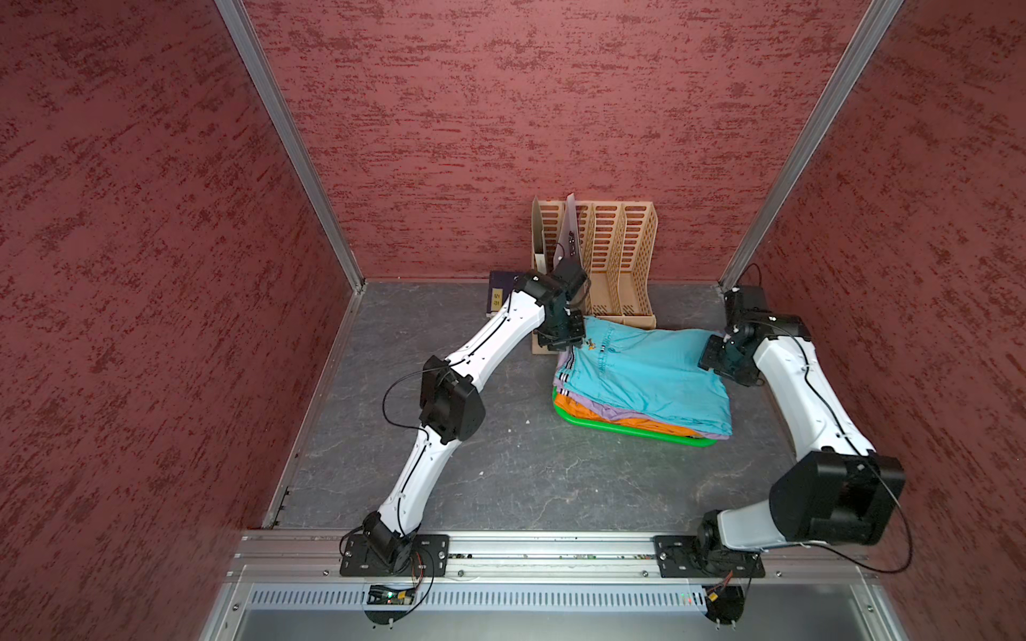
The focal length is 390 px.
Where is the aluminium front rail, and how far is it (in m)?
(817, 586), 0.785 m
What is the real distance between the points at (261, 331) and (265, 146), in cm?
39.7
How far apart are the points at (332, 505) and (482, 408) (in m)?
0.470
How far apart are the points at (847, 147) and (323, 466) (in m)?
1.326
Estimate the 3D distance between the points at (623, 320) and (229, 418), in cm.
89.0
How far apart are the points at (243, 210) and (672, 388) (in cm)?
95.5
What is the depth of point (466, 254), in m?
1.192
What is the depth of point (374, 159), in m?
0.955
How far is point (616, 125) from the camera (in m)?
0.884
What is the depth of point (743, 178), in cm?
99.0
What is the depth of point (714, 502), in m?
0.831
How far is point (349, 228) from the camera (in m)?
1.109
